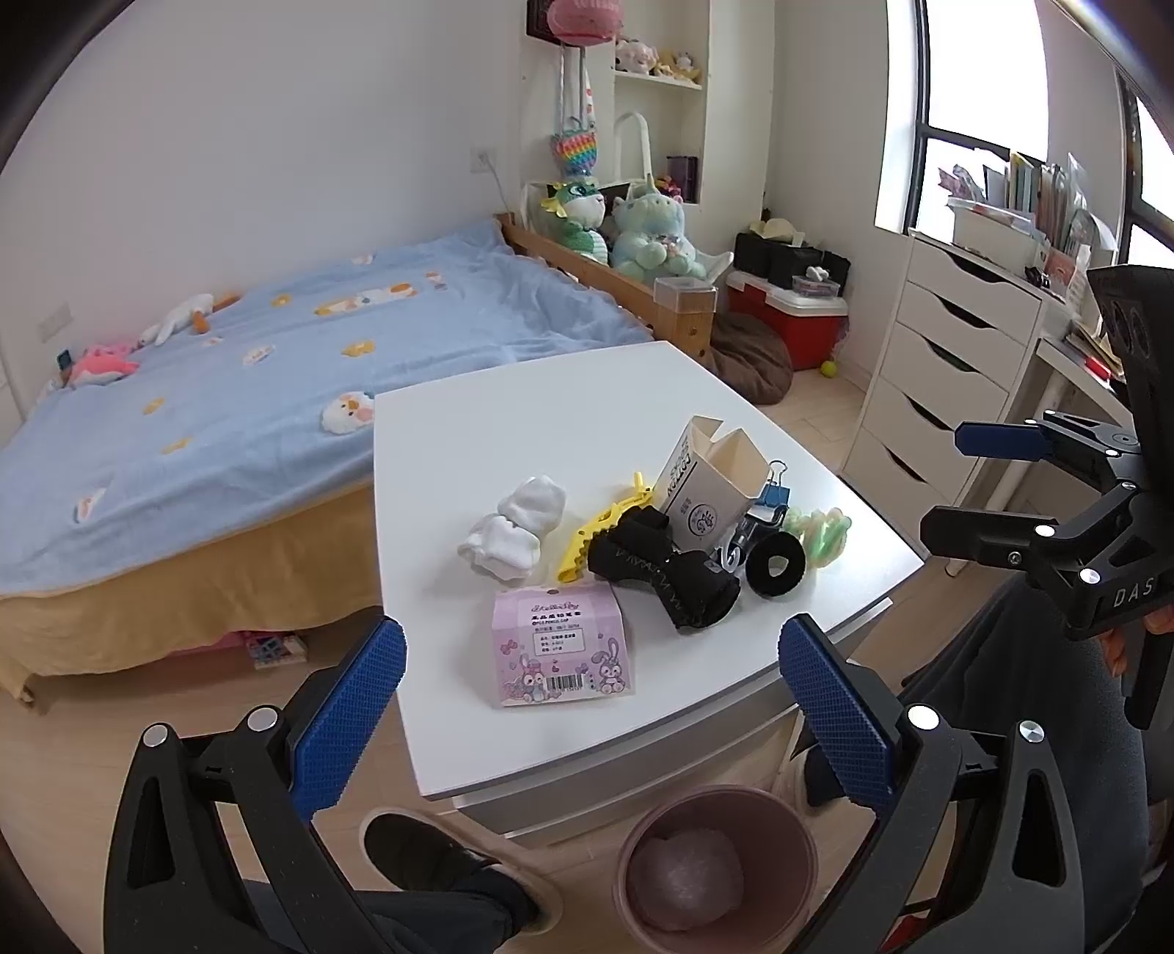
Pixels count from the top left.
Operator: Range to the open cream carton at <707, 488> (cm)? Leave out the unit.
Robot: 23
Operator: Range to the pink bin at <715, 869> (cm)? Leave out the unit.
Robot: 43
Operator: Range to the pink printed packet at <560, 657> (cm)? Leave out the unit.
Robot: 20
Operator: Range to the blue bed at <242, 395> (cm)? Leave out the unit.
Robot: 60
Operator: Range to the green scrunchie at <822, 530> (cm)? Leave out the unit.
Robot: 24
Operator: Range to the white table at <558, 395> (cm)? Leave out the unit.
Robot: 41
